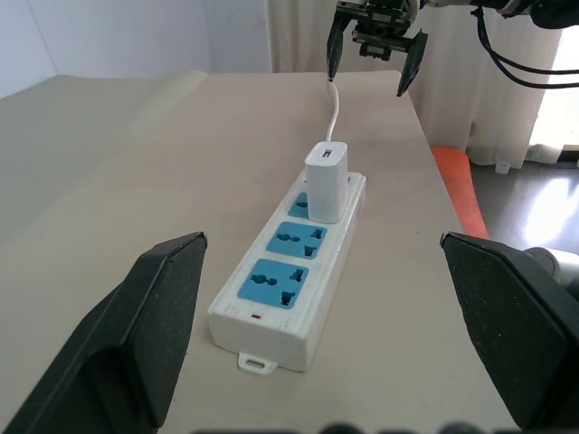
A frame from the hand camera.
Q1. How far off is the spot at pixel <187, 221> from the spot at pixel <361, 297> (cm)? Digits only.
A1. 17.5

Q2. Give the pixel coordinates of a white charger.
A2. <326, 181>

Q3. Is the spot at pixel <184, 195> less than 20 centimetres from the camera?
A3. no

